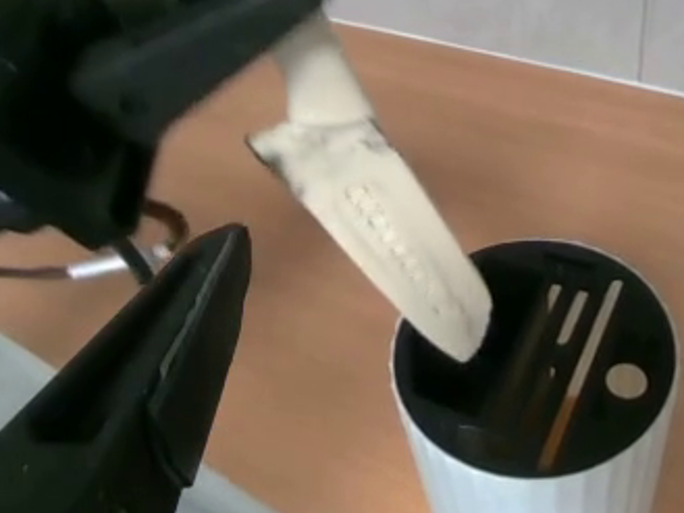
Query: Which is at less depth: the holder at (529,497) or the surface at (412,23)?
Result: holder at (529,497)
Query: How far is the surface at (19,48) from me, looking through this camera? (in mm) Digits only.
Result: 223
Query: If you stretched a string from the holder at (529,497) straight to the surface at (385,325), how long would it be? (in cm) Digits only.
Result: 32.6
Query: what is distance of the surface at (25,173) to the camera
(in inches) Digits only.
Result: 9.0
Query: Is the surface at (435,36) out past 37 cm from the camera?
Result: Yes
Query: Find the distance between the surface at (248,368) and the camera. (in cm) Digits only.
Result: 63.2
